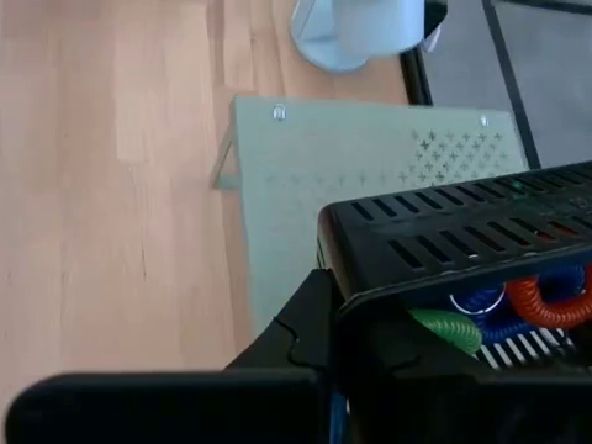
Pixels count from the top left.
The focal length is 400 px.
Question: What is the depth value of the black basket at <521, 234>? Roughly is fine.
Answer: About 0.10 metres.

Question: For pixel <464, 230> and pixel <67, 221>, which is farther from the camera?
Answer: Pixel <67, 221>.

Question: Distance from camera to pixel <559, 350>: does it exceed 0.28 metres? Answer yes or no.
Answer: No.

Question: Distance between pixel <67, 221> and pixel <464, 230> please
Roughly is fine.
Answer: About 0.34 metres.

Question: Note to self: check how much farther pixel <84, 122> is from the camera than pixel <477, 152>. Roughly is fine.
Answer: About 0.06 metres.

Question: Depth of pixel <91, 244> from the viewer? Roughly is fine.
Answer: About 0.35 metres.

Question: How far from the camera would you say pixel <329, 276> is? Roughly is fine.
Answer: About 0.10 metres.

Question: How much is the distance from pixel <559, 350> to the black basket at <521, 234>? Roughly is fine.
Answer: About 0.10 metres.

